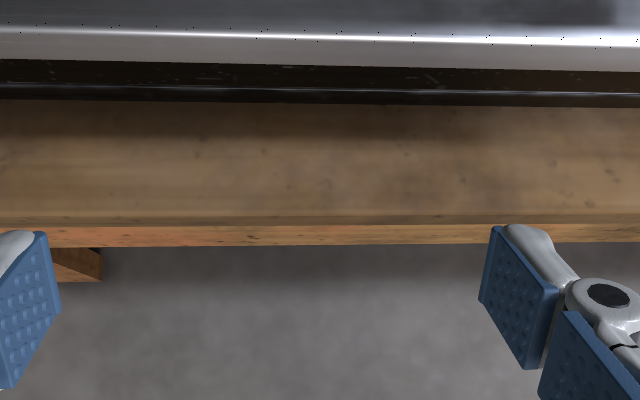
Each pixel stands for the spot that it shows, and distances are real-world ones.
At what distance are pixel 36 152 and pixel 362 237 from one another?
0.27 m

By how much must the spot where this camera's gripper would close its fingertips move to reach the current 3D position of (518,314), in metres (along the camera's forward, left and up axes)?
(-0.014, -0.055, -0.010)

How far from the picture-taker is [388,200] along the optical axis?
357 mm

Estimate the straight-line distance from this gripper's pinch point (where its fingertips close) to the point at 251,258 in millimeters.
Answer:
1013

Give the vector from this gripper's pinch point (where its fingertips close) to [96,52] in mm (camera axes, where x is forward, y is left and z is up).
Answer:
(91, 82, 77)

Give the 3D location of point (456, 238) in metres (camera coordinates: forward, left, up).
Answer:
(0.512, -0.126, -0.036)

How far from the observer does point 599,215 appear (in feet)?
1.23

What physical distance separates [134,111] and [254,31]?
0.536 feet

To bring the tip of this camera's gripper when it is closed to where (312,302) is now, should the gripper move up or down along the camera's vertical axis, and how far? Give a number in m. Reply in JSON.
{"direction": "down", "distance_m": 0.192}

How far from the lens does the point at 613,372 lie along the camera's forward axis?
0.305 feet

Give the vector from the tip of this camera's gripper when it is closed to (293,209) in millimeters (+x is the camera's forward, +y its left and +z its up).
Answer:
(211, 6, 10)

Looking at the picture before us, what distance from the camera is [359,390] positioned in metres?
1.09

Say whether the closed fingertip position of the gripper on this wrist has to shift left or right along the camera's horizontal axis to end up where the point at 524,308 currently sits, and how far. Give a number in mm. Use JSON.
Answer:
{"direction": "right", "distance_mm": 56}

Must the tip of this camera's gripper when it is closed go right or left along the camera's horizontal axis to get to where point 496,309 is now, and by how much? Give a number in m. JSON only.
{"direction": "right", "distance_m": 0.054}

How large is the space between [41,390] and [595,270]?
114.7cm

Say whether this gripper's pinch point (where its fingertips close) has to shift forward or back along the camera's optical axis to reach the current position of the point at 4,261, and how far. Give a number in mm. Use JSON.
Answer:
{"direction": "back", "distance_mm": 24}

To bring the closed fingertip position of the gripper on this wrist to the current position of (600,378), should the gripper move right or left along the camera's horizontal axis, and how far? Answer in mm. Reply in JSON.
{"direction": "right", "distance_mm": 59}

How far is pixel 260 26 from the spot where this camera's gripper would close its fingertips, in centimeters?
12.0

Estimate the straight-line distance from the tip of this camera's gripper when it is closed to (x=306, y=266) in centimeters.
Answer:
101.3

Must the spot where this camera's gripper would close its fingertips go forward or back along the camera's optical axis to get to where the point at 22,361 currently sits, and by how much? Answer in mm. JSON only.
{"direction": "back", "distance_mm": 21}
